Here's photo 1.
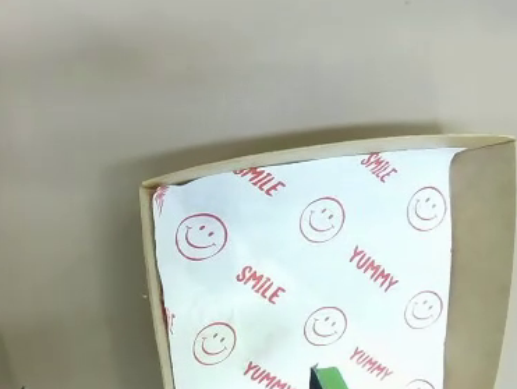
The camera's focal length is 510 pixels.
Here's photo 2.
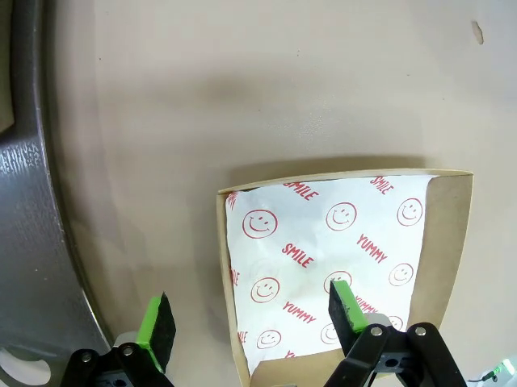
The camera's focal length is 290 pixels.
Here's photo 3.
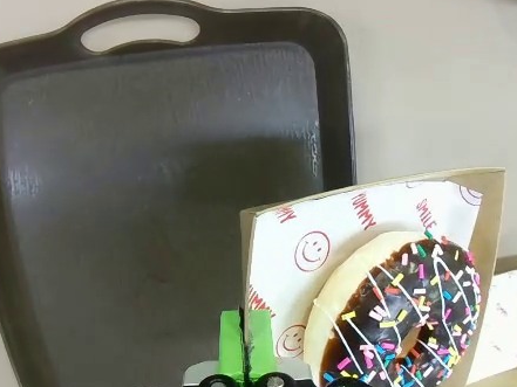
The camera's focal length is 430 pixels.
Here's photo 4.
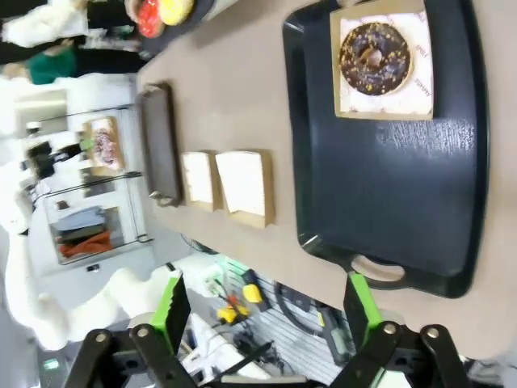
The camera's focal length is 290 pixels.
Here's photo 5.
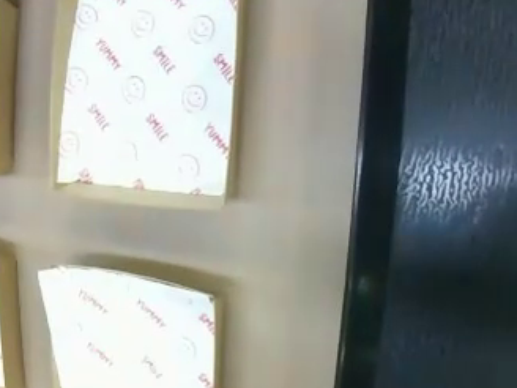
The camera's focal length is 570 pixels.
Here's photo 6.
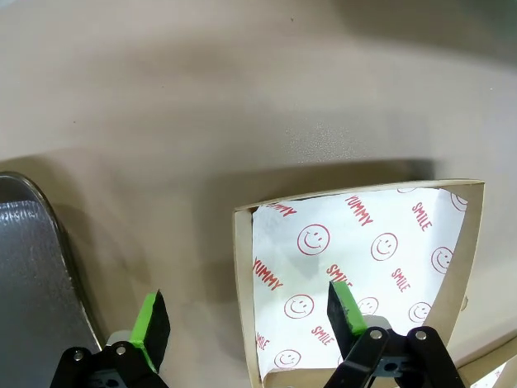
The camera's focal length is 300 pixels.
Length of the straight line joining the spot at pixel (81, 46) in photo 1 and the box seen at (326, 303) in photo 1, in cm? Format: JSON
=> {"estimate_cm": 13.2}
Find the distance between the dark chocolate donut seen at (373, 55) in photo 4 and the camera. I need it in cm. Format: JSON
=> {"estimate_cm": 29.1}
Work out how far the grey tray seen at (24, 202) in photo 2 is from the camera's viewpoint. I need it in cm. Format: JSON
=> {"estimate_cm": 14.6}
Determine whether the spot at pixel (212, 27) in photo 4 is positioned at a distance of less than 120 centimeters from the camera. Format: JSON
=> {"estimate": true}
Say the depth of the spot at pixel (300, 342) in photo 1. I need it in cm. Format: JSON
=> {"estimate_cm": 19.8}
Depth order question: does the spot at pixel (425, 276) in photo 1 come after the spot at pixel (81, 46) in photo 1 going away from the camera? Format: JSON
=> {"estimate": true}
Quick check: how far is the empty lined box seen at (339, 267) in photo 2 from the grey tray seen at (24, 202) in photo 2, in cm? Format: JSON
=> {"estimate_cm": 20.3}
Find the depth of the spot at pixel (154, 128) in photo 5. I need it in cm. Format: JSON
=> {"estimate_cm": 36.1}
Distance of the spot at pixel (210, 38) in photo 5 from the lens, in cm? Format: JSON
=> {"estimate_cm": 34.0}
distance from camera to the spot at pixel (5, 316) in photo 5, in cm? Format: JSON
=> {"estimate_cm": 41.5}
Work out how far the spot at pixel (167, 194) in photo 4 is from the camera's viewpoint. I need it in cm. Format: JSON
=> {"estimate_cm": 95.8}
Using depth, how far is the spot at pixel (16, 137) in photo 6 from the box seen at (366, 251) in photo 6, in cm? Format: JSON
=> {"estimate_cm": 21.6}
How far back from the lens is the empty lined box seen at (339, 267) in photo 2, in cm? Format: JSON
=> {"estimate_cm": 16.9}
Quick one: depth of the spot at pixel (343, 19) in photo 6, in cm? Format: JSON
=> {"estimate_cm": 13.4}
